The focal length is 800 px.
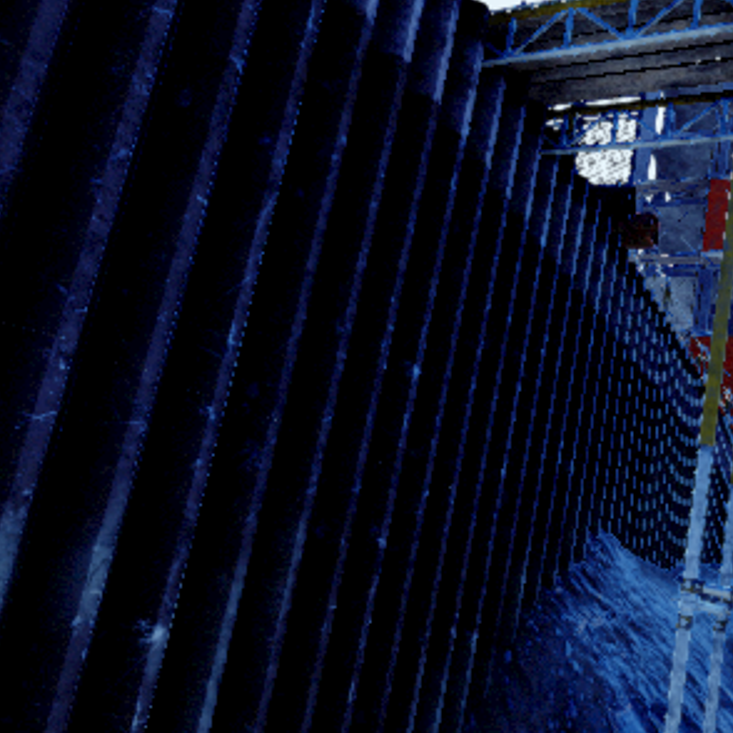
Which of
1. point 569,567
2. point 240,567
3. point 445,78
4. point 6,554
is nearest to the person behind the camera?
point 6,554

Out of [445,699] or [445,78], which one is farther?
[445,699]

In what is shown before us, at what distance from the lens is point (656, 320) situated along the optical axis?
12.4 metres

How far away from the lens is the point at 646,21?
657cm

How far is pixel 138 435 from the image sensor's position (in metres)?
3.94

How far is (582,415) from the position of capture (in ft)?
32.4

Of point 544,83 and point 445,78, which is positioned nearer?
point 445,78

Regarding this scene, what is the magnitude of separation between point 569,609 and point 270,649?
16.6 ft

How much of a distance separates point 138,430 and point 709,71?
5869 mm

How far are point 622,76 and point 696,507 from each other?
435 centimetres

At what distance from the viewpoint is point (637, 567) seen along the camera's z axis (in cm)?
1091

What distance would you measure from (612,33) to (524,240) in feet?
6.94

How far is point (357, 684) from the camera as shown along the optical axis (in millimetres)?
5692

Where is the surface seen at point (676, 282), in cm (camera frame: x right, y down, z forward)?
(1617, -428, 4049)

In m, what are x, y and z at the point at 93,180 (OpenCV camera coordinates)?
(-1.21, -0.83, 3.70)

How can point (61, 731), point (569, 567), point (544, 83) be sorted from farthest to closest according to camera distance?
point (569, 567), point (544, 83), point (61, 731)

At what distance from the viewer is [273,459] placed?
5009mm

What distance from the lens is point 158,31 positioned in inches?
155

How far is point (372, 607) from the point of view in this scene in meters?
5.81

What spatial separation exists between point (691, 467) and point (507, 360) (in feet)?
31.5

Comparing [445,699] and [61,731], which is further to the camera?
[445,699]

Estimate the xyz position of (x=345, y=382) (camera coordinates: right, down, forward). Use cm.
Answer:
(-13, 12, 561)

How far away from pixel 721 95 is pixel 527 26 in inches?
74.4
